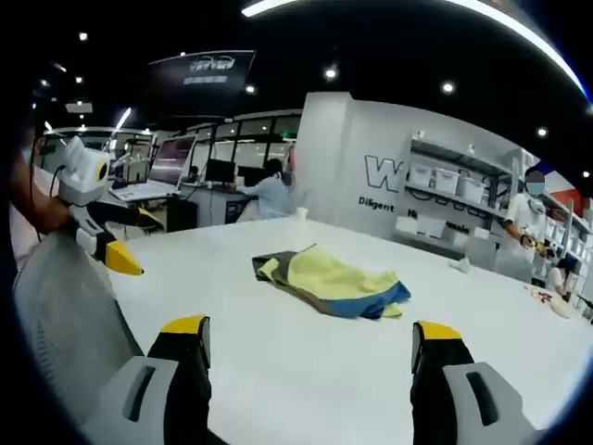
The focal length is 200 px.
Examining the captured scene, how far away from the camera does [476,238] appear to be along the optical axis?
1652 mm

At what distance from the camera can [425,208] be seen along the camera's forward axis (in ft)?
7.86

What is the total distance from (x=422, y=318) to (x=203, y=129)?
645.8 cm

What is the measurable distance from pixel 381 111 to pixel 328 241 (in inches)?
107.56

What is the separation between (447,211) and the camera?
2259 mm

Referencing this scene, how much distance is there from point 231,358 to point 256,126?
4686 millimetres

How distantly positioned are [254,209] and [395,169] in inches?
79.84

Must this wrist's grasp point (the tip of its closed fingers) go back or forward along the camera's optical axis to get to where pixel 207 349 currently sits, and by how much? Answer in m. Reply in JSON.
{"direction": "back", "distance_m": 0.048}

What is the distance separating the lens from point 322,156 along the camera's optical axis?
2.72 m

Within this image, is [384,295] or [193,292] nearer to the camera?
[193,292]

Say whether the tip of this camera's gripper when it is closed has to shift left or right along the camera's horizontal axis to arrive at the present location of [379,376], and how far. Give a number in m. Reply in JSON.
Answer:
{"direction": "right", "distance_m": 0.087}

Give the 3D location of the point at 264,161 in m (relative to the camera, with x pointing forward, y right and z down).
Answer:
(3.929, -0.935, -1.502)

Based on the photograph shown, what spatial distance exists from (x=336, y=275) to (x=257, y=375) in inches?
12.47

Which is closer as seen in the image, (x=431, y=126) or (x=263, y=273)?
(x=263, y=273)

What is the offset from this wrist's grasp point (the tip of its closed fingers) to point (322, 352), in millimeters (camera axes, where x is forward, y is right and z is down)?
(118, 10, 119)

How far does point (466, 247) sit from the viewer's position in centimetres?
175.3

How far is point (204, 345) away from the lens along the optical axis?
0.252 feet

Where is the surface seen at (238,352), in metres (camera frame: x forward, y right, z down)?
(0.214, -0.093, 0.161)

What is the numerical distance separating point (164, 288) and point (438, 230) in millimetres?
2617

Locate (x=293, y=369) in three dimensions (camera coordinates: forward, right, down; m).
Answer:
(0.206, -0.019, 0.176)

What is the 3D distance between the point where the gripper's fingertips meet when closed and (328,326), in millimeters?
212

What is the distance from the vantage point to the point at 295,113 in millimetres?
3447

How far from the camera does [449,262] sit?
34.20 inches

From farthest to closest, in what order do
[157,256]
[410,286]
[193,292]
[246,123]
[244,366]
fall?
[246,123], [410,286], [157,256], [193,292], [244,366]

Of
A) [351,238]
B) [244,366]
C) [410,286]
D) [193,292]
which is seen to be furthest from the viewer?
[351,238]

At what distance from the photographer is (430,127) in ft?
7.28

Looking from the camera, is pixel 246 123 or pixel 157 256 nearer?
pixel 157 256
